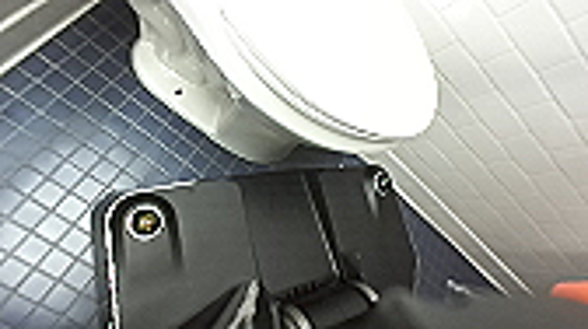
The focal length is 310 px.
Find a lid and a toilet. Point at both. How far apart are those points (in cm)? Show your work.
Lid: pixel (337, 50), depth ≈ 54.1 cm
Toilet: pixel (285, 75), depth ≈ 46.3 cm
Difference across the image ≈ 11.2 cm
Depth difference = 54.1 - 46.3 = 7.8 cm
Straight-line distance = √(difference across the image² + depth difference²) = √(11.2² + 7.8²) = 13.6 cm
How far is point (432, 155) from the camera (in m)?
1.023
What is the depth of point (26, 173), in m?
0.650
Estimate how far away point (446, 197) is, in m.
1.156
